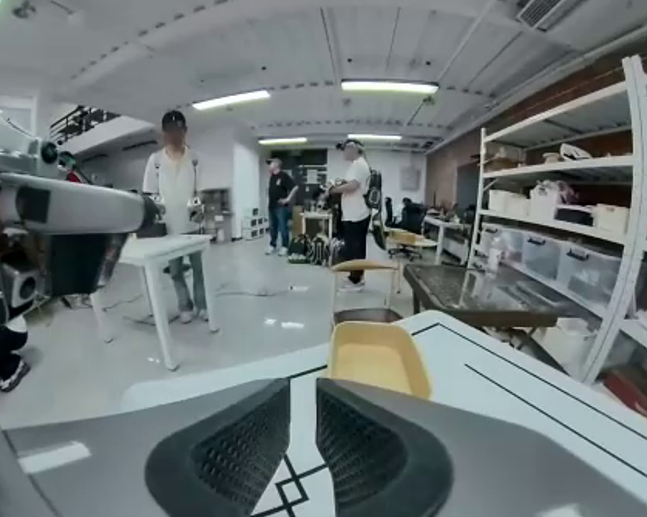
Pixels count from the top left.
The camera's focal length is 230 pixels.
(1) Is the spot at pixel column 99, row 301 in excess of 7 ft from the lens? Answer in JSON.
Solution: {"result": false}
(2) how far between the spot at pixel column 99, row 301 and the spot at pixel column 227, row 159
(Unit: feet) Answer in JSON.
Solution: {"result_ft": 14.6}
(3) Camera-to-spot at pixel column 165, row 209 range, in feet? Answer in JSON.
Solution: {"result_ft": 5.0}
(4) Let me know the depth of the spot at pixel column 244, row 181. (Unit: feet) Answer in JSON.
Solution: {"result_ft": 17.6}
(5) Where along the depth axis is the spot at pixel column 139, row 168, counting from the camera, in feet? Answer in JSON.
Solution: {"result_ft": 14.7}
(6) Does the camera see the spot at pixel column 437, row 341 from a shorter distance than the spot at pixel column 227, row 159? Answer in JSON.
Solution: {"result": true}
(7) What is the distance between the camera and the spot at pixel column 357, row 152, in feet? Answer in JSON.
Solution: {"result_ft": 7.8}
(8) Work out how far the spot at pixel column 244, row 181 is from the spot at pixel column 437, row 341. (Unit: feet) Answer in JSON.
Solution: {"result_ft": 18.9}
